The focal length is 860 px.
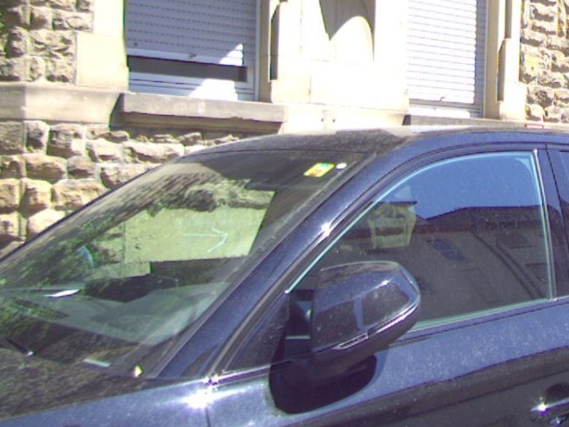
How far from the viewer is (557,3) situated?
815 centimetres

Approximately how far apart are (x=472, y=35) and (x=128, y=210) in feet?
19.7

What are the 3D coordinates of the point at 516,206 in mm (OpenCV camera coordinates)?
(664, -18, 2376)

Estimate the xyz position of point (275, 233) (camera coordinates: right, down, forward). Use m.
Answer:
(-0.02, 0.08, 3.49)

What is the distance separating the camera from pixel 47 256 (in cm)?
282

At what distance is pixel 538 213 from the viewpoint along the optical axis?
92.3 inches

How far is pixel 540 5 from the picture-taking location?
797 cm

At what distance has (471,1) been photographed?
7.89m

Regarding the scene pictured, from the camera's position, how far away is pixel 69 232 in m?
2.57

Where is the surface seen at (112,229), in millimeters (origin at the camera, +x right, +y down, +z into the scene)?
(-538, 47, 2904)

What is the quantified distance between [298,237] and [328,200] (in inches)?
62.6

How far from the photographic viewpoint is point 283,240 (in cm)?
346

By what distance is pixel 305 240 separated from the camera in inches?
142

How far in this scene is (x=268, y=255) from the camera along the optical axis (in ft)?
11.5
